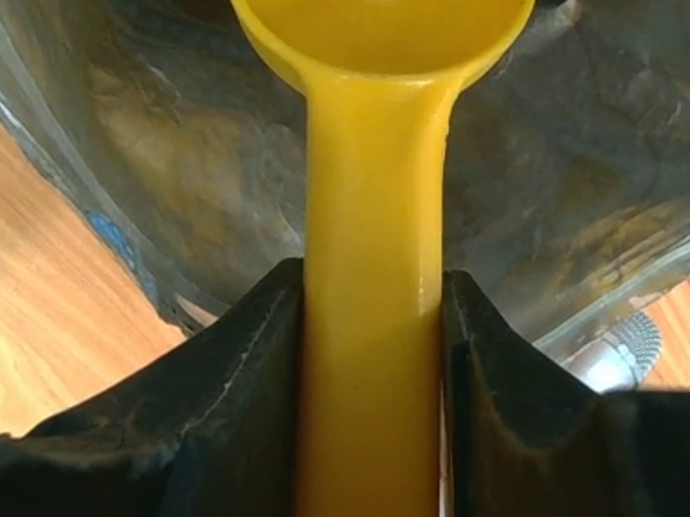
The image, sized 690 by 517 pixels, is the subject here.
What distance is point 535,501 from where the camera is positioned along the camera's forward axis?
0.159 ft

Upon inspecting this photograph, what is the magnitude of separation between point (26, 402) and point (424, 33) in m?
0.231

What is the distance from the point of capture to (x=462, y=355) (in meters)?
0.099

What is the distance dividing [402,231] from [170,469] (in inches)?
2.64

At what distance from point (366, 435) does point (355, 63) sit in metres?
0.061

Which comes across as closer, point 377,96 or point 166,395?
point 166,395

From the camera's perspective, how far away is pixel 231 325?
11.4cm

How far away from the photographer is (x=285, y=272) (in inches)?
5.55

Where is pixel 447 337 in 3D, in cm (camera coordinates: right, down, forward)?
(1.5, 1.1, 11.3)

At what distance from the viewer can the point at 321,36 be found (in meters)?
0.134

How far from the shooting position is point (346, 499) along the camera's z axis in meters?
0.113

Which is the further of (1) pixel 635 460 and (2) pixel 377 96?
(2) pixel 377 96

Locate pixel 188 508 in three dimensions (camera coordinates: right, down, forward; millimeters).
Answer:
(-12, 20, 65)

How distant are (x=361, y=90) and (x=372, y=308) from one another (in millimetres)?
35

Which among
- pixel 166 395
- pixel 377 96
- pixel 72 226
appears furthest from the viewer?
pixel 72 226

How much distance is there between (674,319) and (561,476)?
51.7 centimetres

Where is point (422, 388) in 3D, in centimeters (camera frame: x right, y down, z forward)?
(1.2, 1.9, 11.7)

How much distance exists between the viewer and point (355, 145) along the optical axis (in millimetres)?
123

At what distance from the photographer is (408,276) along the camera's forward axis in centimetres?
12.0

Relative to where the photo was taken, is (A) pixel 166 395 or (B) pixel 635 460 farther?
(A) pixel 166 395

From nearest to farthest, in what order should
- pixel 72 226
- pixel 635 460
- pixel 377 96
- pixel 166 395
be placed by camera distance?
1. pixel 635 460
2. pixel 166 395
3. pixel 377 96
4. pixel 72 226

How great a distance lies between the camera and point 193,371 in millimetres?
96
